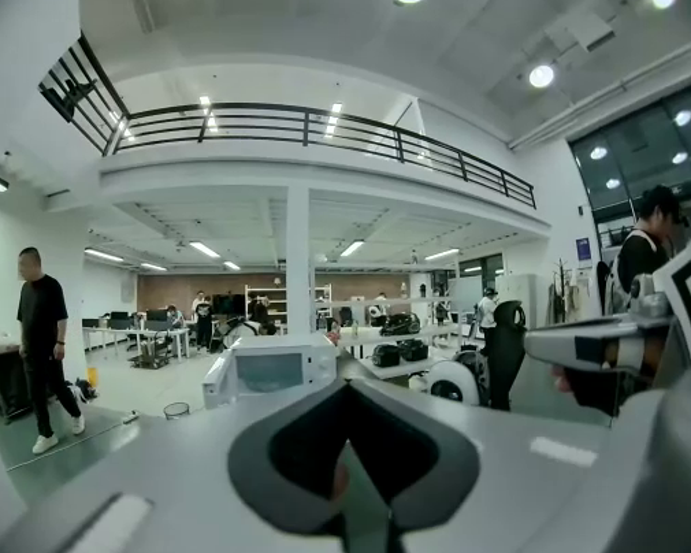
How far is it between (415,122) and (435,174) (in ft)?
5.643

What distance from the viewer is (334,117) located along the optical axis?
2389 millimetres

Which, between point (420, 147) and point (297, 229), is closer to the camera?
point (297, 229)

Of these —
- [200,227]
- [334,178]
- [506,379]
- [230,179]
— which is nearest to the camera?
[506,379]

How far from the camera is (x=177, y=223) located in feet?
9.921

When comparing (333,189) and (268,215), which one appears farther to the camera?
(268,215)

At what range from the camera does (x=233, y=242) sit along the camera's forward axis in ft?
14.598

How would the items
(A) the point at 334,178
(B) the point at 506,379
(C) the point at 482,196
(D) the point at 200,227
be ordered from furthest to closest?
(D) the point at 200,227 → (C) the point at 482,196 → (A) the point at 334,178 → (B) the point at 506,379

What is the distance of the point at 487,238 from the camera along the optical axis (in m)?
4.711

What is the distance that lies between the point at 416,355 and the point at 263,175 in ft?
8.810

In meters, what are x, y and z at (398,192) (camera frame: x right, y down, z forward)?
(0.620, -0.987, 2.285)

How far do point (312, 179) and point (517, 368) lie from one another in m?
2.269

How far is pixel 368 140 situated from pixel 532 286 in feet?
15.314

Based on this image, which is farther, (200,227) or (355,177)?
(200,227)

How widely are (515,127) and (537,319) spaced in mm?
4764

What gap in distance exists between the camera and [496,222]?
2.871 m

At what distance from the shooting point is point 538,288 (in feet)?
12.306

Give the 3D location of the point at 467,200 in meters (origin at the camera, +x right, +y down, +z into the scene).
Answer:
(1.742, -1.103, 2.630)

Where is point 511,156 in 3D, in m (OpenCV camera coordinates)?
(4.088, -3.016, 3.919)

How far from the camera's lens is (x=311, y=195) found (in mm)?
2143

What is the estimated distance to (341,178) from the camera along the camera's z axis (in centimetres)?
209.7

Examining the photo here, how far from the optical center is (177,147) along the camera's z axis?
1556 mm

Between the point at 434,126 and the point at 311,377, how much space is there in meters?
4.322
